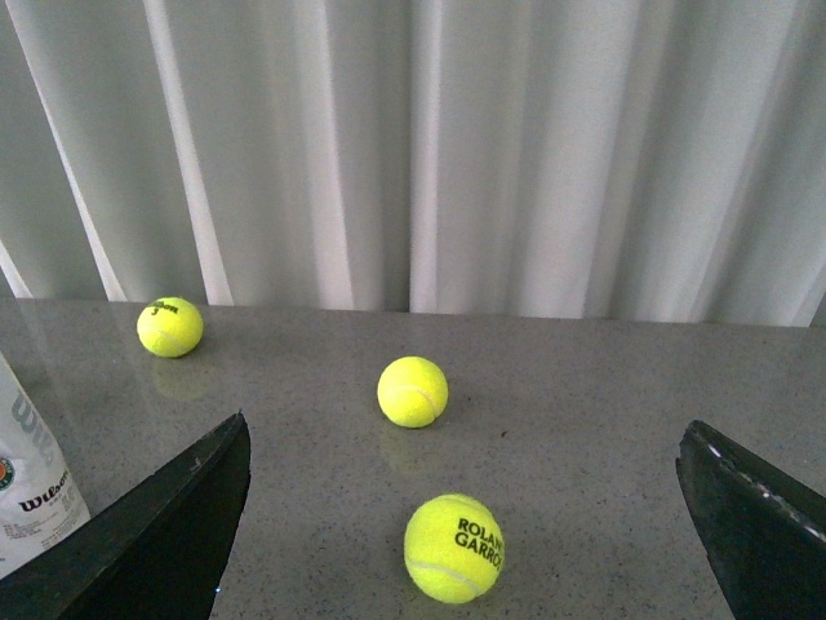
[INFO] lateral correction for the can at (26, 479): Left 9.5 in
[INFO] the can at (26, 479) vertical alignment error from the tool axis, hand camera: Down 6.6 in
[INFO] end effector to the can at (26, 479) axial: 5.5 in
